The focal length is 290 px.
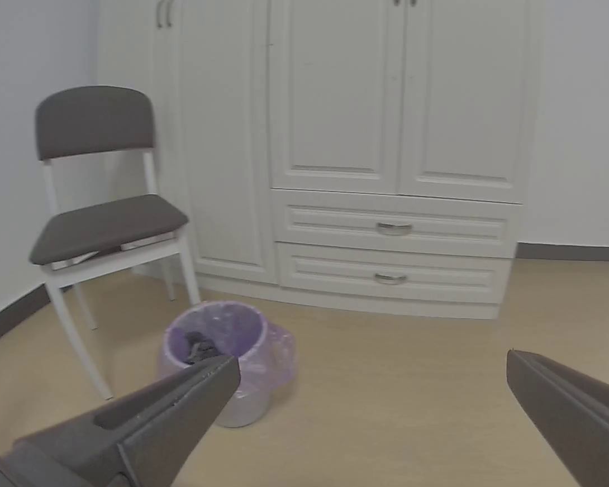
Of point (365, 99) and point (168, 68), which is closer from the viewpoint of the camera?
point (365, 99)

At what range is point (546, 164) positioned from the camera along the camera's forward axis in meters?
1.058

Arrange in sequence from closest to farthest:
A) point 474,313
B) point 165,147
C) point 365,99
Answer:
point 365,99 < point 474,313 < point 165,147

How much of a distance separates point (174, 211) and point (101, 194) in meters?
0.920

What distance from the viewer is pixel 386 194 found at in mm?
827

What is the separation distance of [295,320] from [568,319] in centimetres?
104.8

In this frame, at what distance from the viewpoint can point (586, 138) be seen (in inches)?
36.46

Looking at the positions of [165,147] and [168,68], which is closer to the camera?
[168,68]

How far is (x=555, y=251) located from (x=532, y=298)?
1.644ft

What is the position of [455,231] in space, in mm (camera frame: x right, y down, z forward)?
(454, -31, 799)

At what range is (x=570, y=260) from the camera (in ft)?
3.902

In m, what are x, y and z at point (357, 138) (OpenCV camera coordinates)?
(0.147, -0.301, 0.789)

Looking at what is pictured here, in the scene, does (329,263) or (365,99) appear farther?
(329,263)

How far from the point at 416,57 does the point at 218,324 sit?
87.2 cm

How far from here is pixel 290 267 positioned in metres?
1.040

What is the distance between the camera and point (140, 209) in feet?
2.617

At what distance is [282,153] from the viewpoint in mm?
875

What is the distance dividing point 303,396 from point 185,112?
0.946 metres

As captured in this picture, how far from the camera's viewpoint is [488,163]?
69.5 centimetres

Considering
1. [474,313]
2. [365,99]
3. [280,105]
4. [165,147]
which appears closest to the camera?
[365,99]

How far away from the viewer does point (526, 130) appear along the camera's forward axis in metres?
0.620

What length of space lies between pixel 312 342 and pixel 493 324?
25.22 inches

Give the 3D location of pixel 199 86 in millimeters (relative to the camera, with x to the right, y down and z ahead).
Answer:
(-365, -499, 868)
